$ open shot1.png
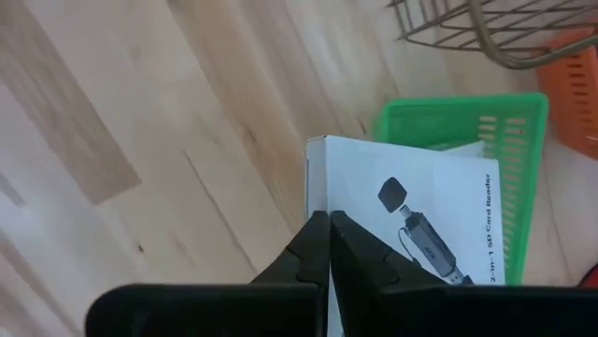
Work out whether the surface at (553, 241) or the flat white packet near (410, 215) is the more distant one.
the surface at (553, 241)
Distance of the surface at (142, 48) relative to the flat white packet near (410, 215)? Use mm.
218 millimetres
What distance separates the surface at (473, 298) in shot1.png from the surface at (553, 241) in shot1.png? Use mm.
349 millimetres
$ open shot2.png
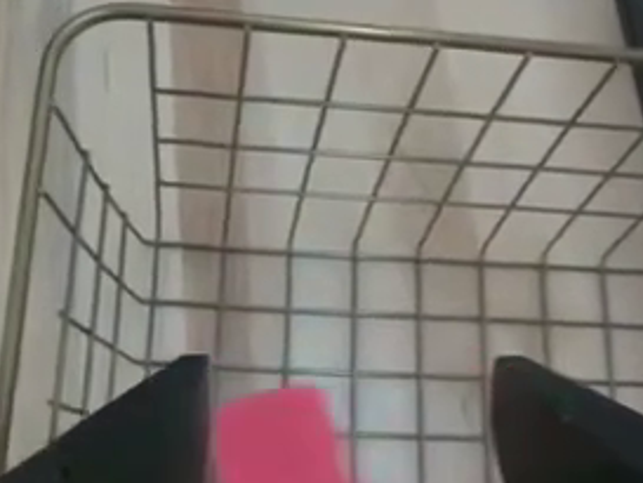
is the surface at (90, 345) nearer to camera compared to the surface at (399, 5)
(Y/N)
Y
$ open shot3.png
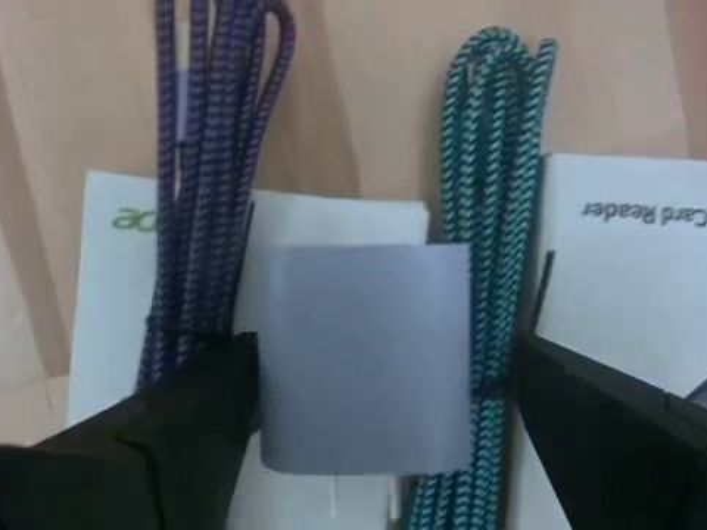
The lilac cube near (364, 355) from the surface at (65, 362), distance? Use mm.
93 millimetres
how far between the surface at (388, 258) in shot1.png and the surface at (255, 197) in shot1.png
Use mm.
197 millimetres
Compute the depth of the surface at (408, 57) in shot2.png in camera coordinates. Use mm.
372 millimetres
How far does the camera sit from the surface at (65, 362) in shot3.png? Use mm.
133 millimetres
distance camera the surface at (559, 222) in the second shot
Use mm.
358 millimetres
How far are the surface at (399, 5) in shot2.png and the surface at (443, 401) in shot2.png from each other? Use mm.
192 millimetres
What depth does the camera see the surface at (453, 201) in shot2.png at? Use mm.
338 millimetres
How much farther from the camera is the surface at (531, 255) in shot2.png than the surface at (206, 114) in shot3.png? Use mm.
247 millimetres
